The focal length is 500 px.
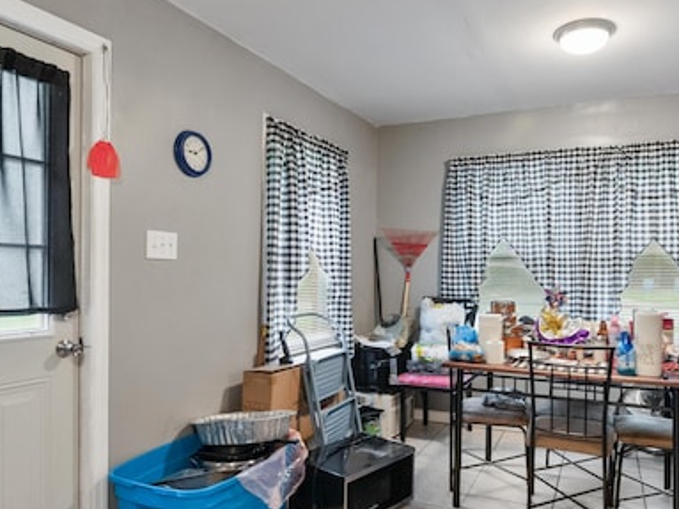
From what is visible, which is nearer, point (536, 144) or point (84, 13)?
point (84, 13)

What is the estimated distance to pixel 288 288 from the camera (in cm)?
315

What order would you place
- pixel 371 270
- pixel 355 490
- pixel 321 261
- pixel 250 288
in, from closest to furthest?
pixel 355 490 < pixel 250 288 < pixel 321 261 < pixel 371 270

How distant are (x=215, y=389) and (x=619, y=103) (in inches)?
132

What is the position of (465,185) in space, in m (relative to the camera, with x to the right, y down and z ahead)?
(1.05, -0.56, 4.05)

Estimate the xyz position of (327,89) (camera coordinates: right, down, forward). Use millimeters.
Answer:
(-63, -1150, 3628)

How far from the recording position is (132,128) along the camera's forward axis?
232 centimetres

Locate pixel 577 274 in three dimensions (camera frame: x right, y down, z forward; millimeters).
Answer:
(1794, 147, 3570)

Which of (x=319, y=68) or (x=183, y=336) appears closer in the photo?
(x=183, y=336)

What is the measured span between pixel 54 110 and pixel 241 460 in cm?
163

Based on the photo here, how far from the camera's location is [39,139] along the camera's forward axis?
2.04 metres

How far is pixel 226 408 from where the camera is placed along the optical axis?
275 centimetres

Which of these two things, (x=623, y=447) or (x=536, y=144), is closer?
(x=623, y=447)

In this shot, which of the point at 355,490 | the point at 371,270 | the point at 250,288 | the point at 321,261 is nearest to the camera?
the point at 355,490

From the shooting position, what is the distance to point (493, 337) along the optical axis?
246 cm

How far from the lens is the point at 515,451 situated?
11.0 ft

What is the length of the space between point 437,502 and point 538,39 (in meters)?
2.59

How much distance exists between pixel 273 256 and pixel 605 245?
7.82ft

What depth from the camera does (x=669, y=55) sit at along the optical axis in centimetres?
279

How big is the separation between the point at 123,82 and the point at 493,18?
177 cm

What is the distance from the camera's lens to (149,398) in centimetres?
233

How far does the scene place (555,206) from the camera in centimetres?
368

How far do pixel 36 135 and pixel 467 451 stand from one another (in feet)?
9.78
